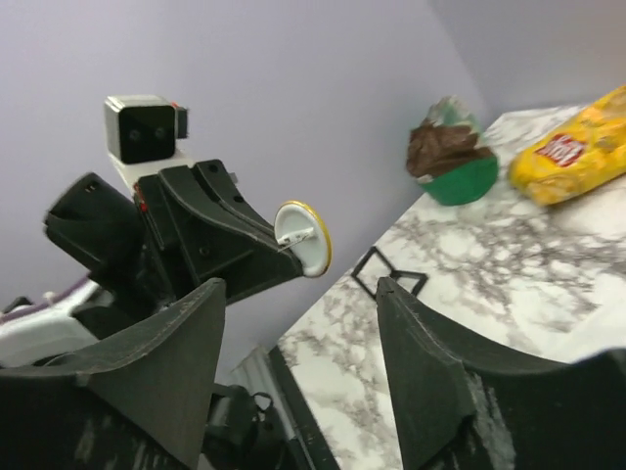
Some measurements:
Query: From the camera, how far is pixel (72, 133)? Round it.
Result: 0.63 m
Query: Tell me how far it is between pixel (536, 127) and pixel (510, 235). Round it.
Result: 0.29 m
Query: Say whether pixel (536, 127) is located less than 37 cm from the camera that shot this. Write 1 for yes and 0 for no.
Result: 0
